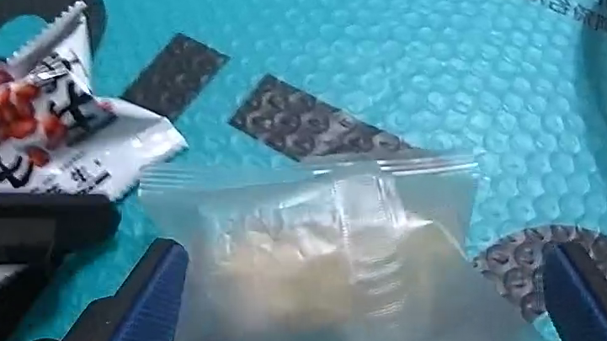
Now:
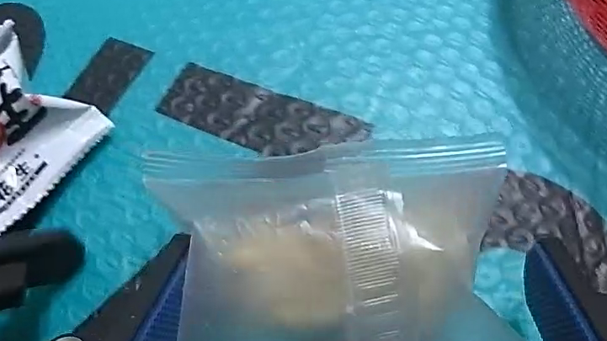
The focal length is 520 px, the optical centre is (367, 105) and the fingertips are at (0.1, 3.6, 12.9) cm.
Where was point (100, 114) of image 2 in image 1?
[170, 124]
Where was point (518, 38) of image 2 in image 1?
[601, 91]
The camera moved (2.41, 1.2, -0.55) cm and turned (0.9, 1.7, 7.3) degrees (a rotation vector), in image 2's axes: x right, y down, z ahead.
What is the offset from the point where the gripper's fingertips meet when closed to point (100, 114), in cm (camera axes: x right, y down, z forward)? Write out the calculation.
Match in image 1: (170, 124)
Lens distortion: too large to triangulate
Depth ≈ 15.5 cm
Right of the camera ≈ -8.8 cm
Down from the camera ≈ 0.3 cm
Offset = (right, down, depth) − fingertips = (-8.8, 0.3, 15.5) − (0.1, 3.6, 12.9) = (-8.9, -3.3, 2.6) cm
Between the fingers? no
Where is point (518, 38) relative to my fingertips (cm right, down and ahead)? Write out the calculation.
Match in image 1: (601, 91)
Lens distortion: too large to triangulate
Depth ≈ 18.8 cm
Right of the camera ≈ 5.6 cm
Down from the camera ≈ -2.5 cm
Offset = (right, down, depth) − fingertips = (5.6, -2.5, 18.8) − (0.1, 3.6, 12.9) = (5.5, -6.1, 5.9) cm
Between the fingers? no
